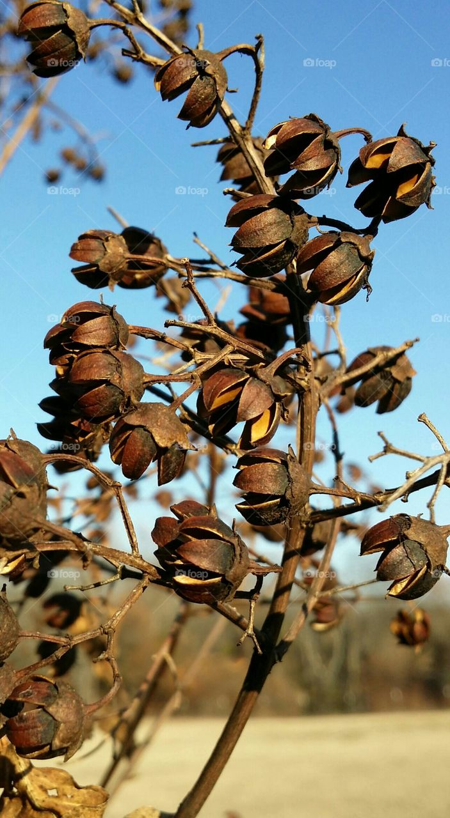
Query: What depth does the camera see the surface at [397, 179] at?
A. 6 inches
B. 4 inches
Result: A.
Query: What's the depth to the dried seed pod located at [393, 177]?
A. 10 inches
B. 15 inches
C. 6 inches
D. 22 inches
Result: C.
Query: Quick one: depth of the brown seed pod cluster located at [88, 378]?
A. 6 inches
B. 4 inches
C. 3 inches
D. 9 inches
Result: A.
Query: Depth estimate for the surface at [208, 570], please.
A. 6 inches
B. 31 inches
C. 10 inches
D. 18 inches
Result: A.
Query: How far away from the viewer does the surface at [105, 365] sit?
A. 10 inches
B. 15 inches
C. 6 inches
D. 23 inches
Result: C.
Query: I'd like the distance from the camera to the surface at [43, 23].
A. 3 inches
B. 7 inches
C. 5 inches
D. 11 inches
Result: B.
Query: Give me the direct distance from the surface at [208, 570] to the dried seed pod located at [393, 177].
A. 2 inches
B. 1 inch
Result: A.
